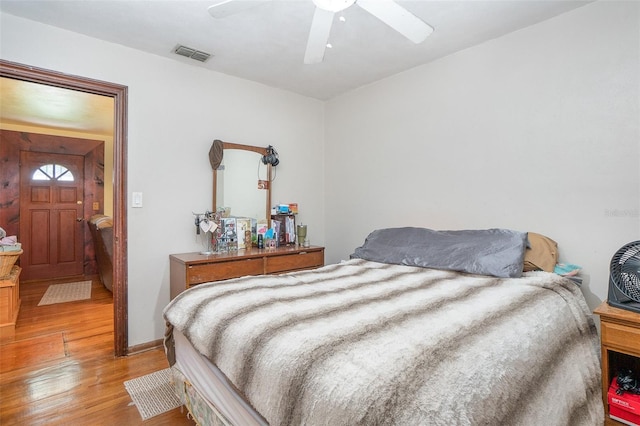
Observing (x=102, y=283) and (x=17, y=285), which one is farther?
(x=102, y=283)

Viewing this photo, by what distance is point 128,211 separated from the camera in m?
2.64

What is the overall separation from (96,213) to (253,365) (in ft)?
17.8

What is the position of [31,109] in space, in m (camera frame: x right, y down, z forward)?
(-3.60, -1.29, 4.09)

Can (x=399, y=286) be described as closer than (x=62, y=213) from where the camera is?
Yes

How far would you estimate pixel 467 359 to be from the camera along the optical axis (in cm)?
96

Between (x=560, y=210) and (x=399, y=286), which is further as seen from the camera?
(x=560, y=210)

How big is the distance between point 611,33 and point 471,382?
2.33 metres

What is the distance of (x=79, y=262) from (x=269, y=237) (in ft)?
12.4

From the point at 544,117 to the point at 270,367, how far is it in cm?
237

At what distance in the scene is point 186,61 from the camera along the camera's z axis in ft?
9.41

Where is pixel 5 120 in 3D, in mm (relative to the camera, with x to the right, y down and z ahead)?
(-4436, -1305, 4629)

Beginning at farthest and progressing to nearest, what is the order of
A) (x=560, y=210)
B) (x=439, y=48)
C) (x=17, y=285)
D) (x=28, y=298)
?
(x=28, y=298)
(x=17, y=285)
(x=439, y=48)
(x=560, y=210)

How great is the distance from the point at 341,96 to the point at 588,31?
86.7 inches

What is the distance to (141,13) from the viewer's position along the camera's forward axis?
216 cm

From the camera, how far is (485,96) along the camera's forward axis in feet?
8.35

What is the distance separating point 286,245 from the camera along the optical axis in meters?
3.46

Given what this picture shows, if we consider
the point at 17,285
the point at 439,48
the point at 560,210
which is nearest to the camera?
the point at 560,210

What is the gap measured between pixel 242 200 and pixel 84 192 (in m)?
3.54

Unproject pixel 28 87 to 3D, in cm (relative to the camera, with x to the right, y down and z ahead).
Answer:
(-300, -129, 337)

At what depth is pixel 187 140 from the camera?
2.94 metres

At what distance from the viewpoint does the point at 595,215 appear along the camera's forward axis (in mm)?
2043

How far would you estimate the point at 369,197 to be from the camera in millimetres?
3418
